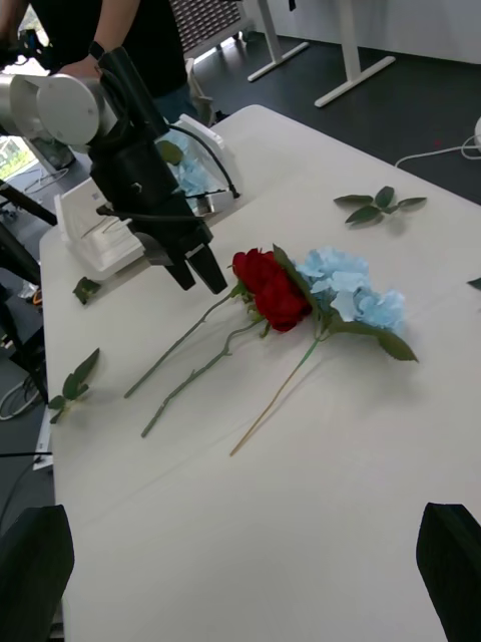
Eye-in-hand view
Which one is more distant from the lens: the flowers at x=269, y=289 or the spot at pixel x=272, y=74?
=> The spot at pixel x=272, y=74.
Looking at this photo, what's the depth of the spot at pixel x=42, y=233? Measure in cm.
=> 290 cm.
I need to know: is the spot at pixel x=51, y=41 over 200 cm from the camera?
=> No.
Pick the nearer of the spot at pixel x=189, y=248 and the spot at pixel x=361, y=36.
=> The spot at pixel x=189, y=248.
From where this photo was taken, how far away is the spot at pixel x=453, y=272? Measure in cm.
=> 51 cm.
